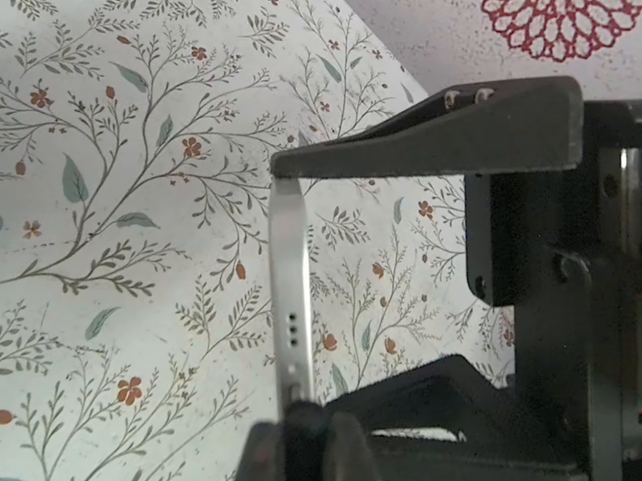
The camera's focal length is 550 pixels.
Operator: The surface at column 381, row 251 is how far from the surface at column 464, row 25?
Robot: approx. 32.0cm
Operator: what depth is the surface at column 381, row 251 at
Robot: approx. 44.7cm
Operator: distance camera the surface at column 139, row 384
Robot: approx. 31.2cm
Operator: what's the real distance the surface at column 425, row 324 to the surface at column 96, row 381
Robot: approx. 24.5cm
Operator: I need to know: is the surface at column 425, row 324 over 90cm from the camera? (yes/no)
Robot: no
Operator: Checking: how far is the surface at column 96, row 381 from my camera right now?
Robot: approx. 30.1cm
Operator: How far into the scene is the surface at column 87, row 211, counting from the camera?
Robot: approx. 32.9cm
